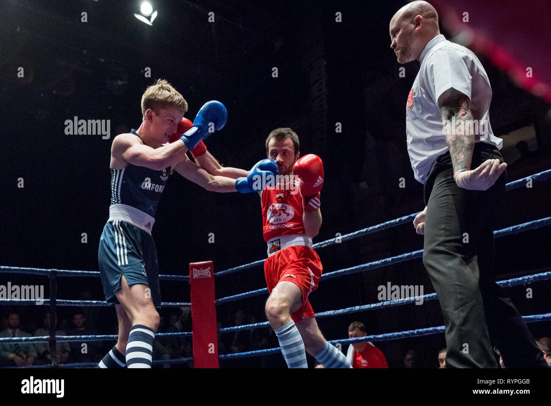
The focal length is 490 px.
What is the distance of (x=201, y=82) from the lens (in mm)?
6570

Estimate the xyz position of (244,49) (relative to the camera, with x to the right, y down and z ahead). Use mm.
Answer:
(-412, -2031, 6535)

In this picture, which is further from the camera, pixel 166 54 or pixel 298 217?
pixel 166 54

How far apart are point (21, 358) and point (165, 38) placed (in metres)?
3.76

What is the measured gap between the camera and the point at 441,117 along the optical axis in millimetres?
1709

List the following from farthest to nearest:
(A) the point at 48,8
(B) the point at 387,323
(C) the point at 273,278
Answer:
(B) the point at 387,323 → (A) the point at 48,8 → (C) the point at 273,278

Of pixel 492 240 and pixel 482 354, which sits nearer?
pixel 482 354

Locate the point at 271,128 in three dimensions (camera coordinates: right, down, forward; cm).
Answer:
(-7, -113, 752)

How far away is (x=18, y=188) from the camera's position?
21.5ft

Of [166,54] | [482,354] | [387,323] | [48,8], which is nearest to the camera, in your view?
[482,354]

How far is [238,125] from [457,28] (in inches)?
139

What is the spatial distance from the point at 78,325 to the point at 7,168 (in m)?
2.41

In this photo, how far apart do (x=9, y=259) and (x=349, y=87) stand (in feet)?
16.2

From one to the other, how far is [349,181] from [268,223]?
132 inches

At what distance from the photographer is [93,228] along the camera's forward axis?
722 cm

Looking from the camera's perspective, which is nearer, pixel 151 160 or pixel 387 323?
pixel 151 160

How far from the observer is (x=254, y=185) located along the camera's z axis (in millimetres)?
2436

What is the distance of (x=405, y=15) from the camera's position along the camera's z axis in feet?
6.12

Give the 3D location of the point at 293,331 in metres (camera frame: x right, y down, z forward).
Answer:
(0.08, 0.57, 2.19)

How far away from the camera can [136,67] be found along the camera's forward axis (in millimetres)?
6039

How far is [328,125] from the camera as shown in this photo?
5355 mm

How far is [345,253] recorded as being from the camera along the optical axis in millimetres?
6891

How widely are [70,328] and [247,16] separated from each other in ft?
15.0
